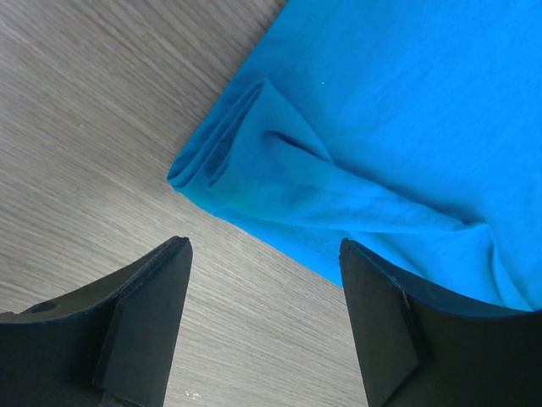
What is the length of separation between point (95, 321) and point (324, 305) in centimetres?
19.5

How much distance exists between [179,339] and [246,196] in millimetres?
123

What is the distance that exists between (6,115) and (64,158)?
1.03 inches

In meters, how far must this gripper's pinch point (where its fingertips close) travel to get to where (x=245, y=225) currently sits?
0.04

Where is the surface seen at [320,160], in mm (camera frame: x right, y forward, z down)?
(24, 167, -22)

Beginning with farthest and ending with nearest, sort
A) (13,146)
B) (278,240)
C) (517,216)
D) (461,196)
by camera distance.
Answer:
(517,216) > (461,196) > (278,240) > (13,146)

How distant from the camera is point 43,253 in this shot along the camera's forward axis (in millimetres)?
169

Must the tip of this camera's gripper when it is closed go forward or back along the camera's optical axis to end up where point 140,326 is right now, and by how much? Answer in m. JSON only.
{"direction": "back", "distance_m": 0.060}

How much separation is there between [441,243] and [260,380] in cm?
17.4

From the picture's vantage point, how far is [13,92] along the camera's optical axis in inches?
5.28

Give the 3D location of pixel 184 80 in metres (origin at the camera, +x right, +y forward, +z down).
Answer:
(-0.039, 0.148, -0.056)

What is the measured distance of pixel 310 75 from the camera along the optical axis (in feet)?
0.52

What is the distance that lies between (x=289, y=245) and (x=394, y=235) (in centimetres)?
7.4

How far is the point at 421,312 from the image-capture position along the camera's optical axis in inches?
2.81

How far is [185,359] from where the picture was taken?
9.09 inches

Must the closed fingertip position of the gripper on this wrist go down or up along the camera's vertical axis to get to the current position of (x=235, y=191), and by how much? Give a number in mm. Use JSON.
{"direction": "up", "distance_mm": 25}

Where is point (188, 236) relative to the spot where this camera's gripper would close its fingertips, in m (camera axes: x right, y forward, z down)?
(-0.043, 0.036, -0.001)

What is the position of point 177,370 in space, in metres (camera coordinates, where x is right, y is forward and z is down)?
(-0.067, 0.235, 0.117)

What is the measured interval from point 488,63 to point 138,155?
0.19m

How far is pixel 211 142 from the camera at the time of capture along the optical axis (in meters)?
0.15

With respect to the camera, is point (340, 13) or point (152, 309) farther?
point (340, 13)

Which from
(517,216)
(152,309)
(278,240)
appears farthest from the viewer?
(517,216)

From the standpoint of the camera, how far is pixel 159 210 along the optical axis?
0.17 metres

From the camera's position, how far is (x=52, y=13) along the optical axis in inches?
4.93

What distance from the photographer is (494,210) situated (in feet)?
0.77

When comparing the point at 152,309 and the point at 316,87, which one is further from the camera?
the point at 316,87

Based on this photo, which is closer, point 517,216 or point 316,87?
point 316,87
